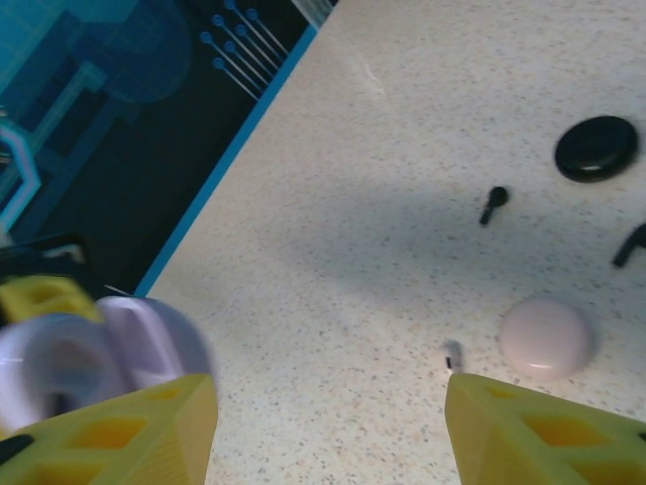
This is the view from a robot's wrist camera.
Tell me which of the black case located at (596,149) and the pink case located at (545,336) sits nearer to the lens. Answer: The pink case
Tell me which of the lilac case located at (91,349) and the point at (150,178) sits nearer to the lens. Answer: The lilac case located at (91,349)
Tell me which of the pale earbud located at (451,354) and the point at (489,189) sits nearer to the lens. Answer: The pale earbud located at (451,354)
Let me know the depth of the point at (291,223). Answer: ~0.474 m
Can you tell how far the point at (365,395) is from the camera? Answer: ~0.302 m
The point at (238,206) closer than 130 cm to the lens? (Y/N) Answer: Y
